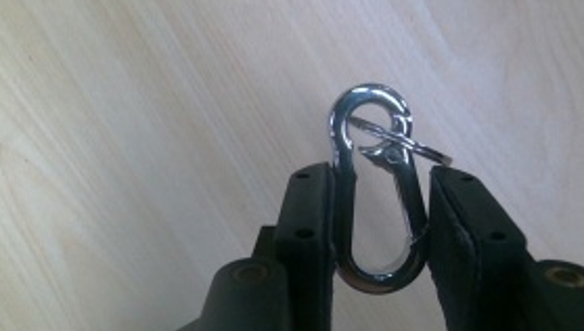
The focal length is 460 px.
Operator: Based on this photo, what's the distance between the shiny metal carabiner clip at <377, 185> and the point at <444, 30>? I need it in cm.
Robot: 6.1 centimeters
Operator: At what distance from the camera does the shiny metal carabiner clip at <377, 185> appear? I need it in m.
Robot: 0.166 meters
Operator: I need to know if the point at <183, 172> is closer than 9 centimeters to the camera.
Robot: No
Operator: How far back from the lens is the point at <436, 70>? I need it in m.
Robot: 0.161 meters
